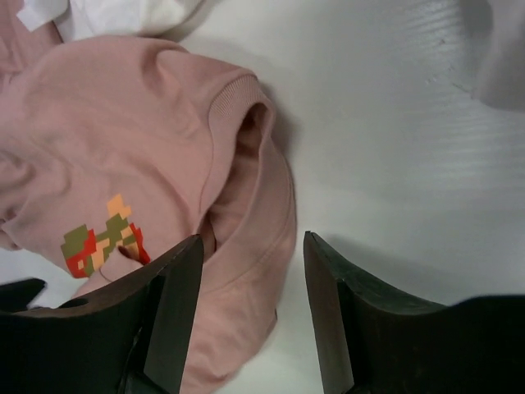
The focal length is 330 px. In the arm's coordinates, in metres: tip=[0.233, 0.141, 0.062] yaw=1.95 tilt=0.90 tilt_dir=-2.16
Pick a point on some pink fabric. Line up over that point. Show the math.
Pink fabric: pixel (137, 147)
Spot straight below the gripper: (292, 225)
Offset right in the image ≈ -0.108 m
Offset up in the image ≈ 0.043 m
Image right, in the arm's axes = (cos(yaw), sin(yaw)) = (cos(1.95), sin(1.95)) = (-0.370, 0.929)
Image up, in the arm's axes = (-sin(yaw), cos(yaw)) = (-0.929, -0.370)
Move = offset right × image right + offset up × image up = -0.108 × (-0.370, 0.929) + 0.043 × (-0.929, -0.370) = (0.000, -0.116) m
New position = tip + move = (0.233, 0.141) + (0.000, -0.116) = (0.233, 0.025) m
Length of the move = √(0.000² + (-0.116)²) = 0.116 m
Lined up before the move (within 0.02 m)? 0.116 ≥ 0.02, so no
